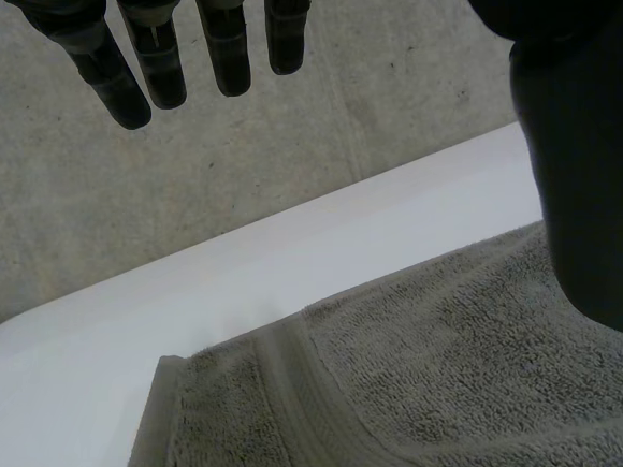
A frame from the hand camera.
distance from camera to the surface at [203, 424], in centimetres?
20.9cm
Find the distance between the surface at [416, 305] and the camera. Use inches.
9.9in
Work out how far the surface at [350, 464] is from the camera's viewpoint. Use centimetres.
16.7cm
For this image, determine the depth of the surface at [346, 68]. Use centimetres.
62.1cm
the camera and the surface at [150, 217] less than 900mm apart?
Yes
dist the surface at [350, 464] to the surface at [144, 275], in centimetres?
44.2cm
